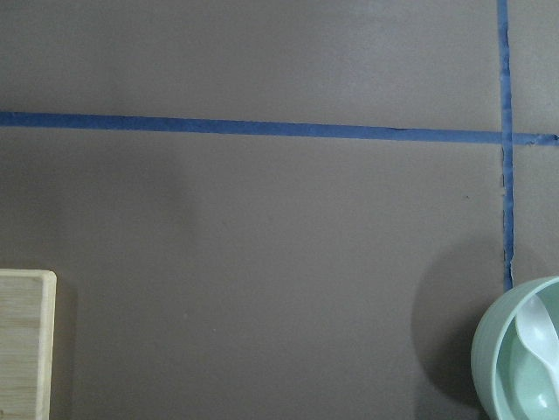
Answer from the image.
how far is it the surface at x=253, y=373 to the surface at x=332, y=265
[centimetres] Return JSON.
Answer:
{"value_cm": 9.7}
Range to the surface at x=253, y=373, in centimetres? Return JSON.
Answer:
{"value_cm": 29.6}
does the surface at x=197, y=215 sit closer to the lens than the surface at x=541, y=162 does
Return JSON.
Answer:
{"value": true}
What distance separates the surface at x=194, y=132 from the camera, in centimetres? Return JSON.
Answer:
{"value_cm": 29.3}
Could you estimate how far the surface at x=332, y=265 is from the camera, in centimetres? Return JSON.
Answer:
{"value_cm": 30.8}
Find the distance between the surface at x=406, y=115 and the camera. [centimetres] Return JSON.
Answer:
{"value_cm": 32.1}
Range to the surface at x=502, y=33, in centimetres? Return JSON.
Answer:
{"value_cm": 33.9}
